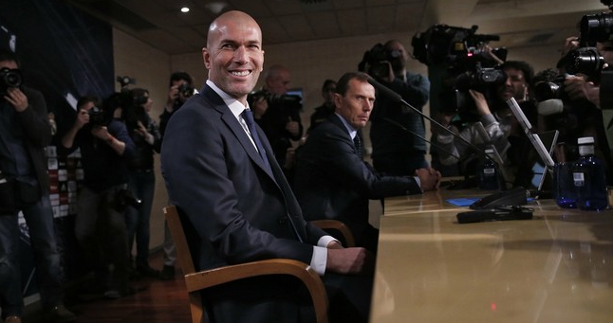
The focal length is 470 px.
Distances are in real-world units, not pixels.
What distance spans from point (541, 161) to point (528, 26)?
16.6 feet

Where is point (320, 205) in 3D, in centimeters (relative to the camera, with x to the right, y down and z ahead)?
(6, 20, 210)

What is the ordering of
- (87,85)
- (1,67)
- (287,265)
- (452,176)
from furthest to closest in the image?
(87,85) → (452,176) → (1,67) → (287,265)

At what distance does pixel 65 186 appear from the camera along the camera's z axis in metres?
3.72

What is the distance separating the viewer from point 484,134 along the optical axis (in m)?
2.39

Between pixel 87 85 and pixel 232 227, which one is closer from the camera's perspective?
pixel 232 227

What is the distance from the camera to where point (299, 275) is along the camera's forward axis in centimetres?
106

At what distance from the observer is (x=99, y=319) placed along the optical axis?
9.36 feet

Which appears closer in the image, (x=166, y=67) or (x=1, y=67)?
(x=1, y=67)

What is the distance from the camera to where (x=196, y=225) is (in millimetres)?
1133

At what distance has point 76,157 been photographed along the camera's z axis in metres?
3.85

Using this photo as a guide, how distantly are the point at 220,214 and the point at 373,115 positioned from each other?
2.14 metres

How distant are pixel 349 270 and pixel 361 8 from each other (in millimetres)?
4039

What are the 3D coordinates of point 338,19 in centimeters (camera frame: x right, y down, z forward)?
(35, -155, 512)

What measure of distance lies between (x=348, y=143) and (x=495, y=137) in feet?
2.53

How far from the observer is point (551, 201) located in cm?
160

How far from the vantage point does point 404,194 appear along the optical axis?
217 cm

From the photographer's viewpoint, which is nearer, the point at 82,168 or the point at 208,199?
the point at 208,199

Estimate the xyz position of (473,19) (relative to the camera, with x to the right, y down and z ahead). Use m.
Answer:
(2.10, -1.78, 5.87)

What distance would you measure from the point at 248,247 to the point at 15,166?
88.8 inches

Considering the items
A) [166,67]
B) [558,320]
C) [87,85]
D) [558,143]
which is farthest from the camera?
[166,67]

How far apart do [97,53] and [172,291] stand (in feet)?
7.71

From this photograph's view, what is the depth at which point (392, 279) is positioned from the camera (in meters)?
0.71
